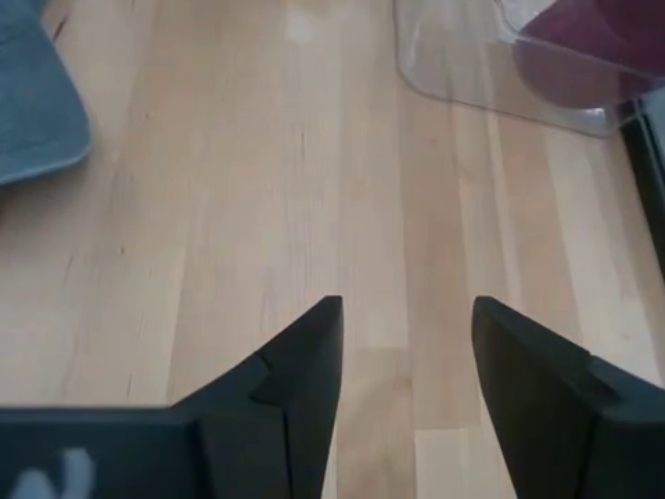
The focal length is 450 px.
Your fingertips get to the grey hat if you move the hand 19 cm left, 3 cm up and 13 cm forward.
